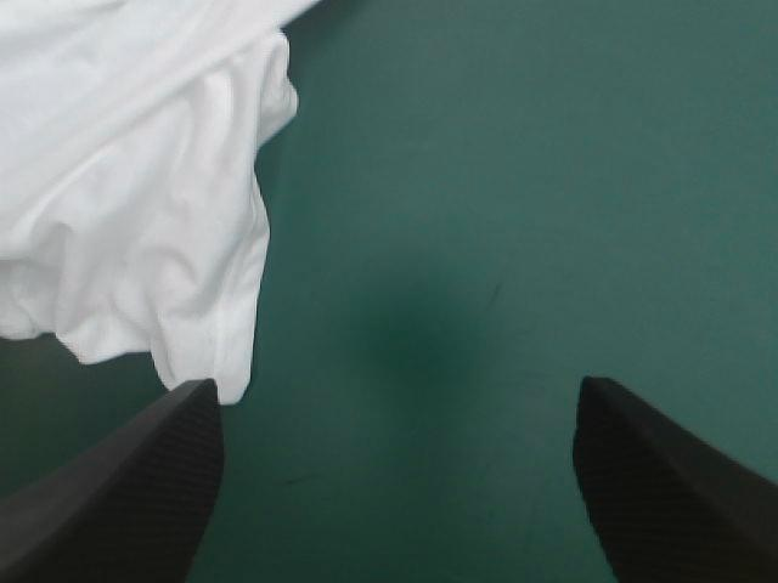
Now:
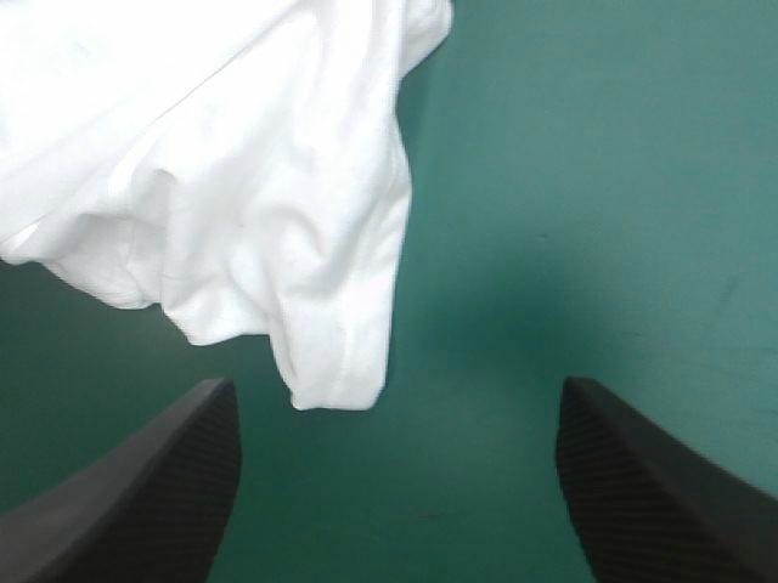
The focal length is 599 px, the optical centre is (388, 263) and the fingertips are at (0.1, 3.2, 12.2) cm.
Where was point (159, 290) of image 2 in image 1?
[51, 320]
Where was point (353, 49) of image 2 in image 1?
[218, 128]
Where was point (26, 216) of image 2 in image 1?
out of view
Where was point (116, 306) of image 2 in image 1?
[7, 337]
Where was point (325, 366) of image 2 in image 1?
[199, 370]
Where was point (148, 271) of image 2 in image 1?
[40, 305]
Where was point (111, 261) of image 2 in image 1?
[3, 299]
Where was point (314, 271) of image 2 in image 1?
[189, 296]
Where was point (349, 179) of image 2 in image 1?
[217, 224]
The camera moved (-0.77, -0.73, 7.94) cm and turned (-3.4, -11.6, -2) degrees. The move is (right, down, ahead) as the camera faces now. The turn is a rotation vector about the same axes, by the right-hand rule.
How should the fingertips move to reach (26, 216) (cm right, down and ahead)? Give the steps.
Same point in image 1: out of view, so can't triangulate
Depth by eye ≈ 24.6 cm
Right of the camera ≈ -14.7 cm
Down from the camera ≈ -1.9 cm
From the fingertips = (right, down, depth) - fingertips = (-14.7, -1.9, 24.6) - (0.1, 3.2, 12.2) = (-14.8, -5.1, 12.4) cm
Between the fingers? no
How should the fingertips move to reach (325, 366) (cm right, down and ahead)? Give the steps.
Same point in image 1: (199, 370)
Lens distortion: small
With the camera's turn undone = (199, 370) rotated by (3.4, 11.6, 2) degrees = (324, 326)
Disparity in y = 326 - 366 = -40 px
Pixels from centre = 326 - 263 = 63 px
Depth = (focal length × move down - pixels from centre × move ahead) / disparity = (599 × (-0.73) - 63 × 7.94) / (-40) = (-437.27 - 500.22) / (-40) = -937.49 / (-40) = 23.4 cm
Right of the camera = (x - centre x) × depth / focal length = (325 - 388) × 23.4 / 599 = -2.5 cm
Down from the camera = (y - centre y) × depth / focal length = (366 - 263) × 23.4 / 599 = 4.0 cm
From the fingertips = (right, down, depth) - fingertips = (-2.5, 4.0, 23.4) - (0.1, 3.2, 12.2) = (-2.6, 0.8, 11.2) cm
Between the fingers? no
